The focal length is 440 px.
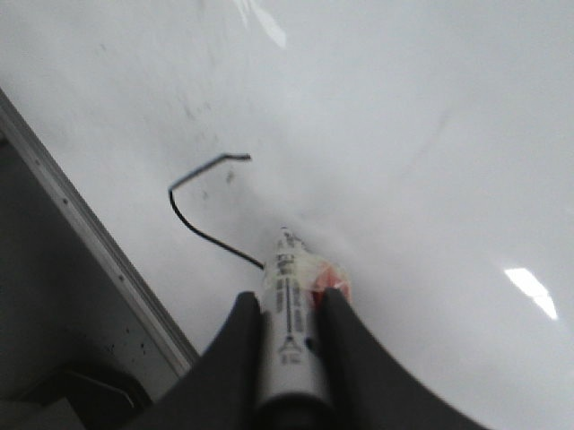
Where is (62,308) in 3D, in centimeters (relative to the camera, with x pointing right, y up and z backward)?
(-56.5, -25.5, -109.6)

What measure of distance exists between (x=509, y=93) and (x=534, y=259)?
6.5 cm

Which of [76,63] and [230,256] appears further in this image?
[76,63]

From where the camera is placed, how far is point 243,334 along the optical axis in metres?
0.09

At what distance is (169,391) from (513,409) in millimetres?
173

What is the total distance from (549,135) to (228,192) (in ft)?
0.48

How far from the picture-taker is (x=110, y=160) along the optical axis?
0.26 metres

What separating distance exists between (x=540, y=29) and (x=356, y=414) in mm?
157

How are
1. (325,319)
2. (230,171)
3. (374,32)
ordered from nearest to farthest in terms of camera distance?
1. (325,319)
2. (374,32)
3. (230,171)

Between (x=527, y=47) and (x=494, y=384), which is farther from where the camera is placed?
(x=494, y=384)

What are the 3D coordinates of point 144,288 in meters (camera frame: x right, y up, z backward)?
(-0.088, -0.050, -0.267)

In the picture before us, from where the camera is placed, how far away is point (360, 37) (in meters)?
0.19

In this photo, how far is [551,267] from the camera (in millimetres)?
172

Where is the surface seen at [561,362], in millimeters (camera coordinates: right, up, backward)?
(108, -63, -177)

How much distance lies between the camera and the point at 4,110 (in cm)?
29.9

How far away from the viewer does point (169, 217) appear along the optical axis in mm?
252

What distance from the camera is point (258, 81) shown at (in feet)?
0.70

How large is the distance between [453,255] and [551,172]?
0.160 ft

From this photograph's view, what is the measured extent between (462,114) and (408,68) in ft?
0.10

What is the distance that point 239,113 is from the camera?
22.1 cm

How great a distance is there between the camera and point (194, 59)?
22.7cm

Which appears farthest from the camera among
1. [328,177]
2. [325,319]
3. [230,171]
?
[230,171]

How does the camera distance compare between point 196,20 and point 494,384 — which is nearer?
point 494,384
